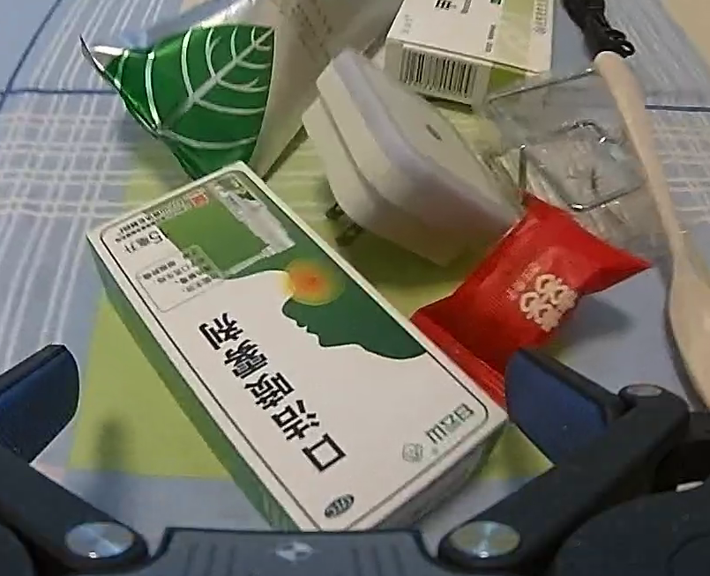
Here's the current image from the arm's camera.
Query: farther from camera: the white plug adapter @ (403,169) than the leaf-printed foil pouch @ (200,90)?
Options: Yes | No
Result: No
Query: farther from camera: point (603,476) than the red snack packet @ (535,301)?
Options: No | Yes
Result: No
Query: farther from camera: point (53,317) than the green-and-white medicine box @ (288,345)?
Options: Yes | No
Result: Yes
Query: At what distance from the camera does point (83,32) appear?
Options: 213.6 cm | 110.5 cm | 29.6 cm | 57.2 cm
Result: 29.6 cm
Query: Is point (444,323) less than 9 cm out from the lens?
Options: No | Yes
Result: No
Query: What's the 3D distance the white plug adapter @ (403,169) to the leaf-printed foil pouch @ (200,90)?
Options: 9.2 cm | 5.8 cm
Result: 9.2 cm
